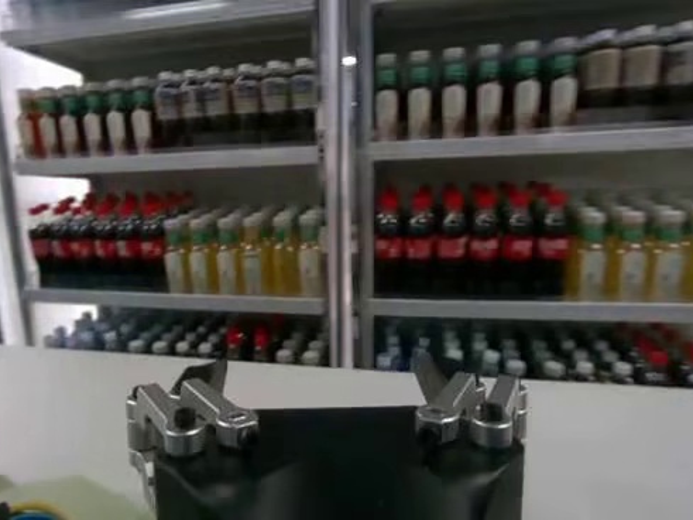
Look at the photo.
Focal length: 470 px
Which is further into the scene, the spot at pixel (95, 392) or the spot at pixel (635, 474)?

The spot at pixel (95, 392)

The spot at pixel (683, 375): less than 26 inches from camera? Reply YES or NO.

NO

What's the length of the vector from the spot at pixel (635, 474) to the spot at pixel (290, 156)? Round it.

Around 35 inches

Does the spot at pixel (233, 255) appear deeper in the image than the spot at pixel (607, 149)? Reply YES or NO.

YES

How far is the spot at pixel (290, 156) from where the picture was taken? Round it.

Around 43 inches

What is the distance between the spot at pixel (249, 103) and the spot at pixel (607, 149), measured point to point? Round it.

Around 31 inches

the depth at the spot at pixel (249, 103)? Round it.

Around 45 inches

